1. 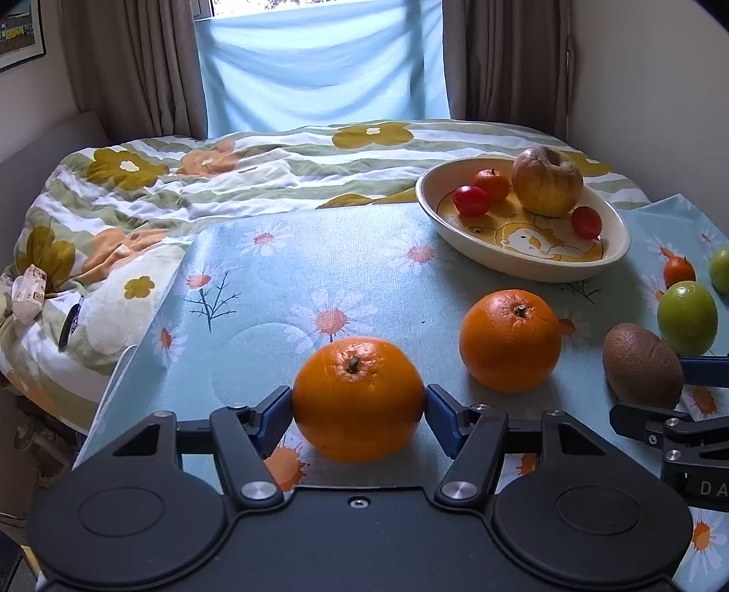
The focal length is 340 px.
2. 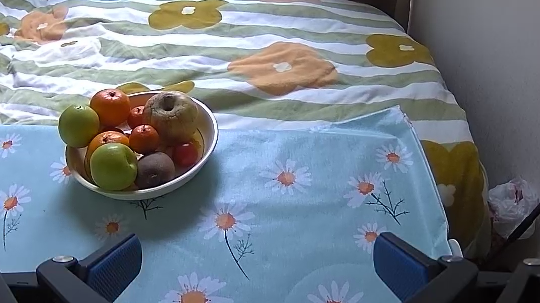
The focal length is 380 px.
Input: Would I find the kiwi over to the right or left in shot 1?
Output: Right
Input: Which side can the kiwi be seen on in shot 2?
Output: Left
